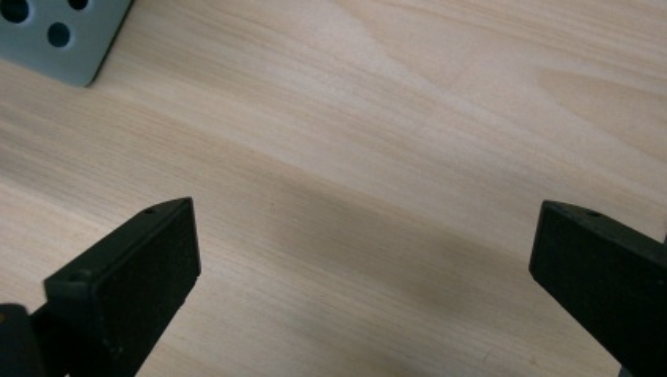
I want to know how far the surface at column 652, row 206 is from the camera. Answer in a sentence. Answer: The image puts the surface at column 652, row 206 at a depth of 4.7 in.
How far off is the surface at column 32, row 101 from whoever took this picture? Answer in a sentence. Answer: The surface at column 32, row 101 has a depth from the camera of 5.6 in.
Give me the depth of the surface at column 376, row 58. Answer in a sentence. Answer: From where the picture was taken, the surface at column 376, row 58 is about 5.2 in away.
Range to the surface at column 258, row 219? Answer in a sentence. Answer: Relative to the camera, the surface at column 258, row 219 sits at a depth of 5.2 in.
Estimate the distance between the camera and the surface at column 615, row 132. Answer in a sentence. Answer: From where the picture was taken, the surface at column 615, row 132 is about 4.8 in away.
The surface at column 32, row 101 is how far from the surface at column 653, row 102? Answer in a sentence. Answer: Measured in 3D, the distance from the surface at column 653, row 102 to the surface at column 32, row 101 is 9.6 in.
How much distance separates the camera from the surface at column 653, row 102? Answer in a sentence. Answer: The surface at column 653, row 102 lies at roughly 4.8 in from the camera.
